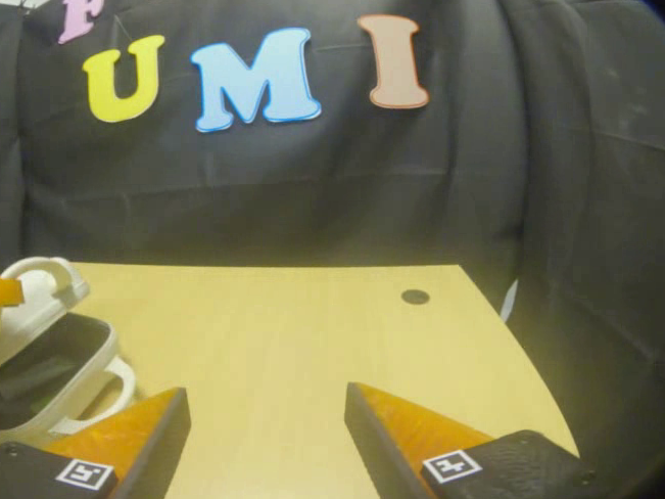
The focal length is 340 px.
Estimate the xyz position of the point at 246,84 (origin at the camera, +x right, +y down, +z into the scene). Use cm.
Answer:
(-20.2, -49.1, 73.3)

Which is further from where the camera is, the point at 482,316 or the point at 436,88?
the point at 436,88

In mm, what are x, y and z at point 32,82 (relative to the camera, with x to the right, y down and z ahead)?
(-1115, -775, 695)

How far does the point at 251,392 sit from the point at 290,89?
0.760 m

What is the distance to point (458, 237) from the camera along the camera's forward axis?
817 mm

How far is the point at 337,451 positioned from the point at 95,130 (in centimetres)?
112.4

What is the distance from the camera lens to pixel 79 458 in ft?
0.188

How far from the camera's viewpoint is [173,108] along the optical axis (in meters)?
0.755

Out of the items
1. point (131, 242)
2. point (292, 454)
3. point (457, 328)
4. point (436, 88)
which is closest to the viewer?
point (292, 454)

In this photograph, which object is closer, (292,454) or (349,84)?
(292,454)

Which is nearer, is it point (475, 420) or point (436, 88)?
point (475, 420)

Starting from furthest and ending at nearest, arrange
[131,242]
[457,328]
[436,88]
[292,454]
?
1. [131,242]
2. [436,88]
3. [457,328]
4. [292,454]

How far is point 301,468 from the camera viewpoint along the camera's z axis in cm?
27.9

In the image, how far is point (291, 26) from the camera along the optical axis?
2.226 ft

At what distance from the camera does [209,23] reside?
2.210 ft

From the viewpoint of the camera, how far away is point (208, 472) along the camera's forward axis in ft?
0.842

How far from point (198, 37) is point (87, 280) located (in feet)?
2.720

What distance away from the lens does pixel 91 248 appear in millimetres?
891

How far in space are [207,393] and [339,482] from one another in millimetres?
220

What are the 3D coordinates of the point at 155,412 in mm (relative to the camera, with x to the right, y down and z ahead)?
(-68, 77, 104)

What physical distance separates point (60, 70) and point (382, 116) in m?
1.136

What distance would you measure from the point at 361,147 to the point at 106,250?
86.8 cm

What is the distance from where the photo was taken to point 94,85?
0.725m
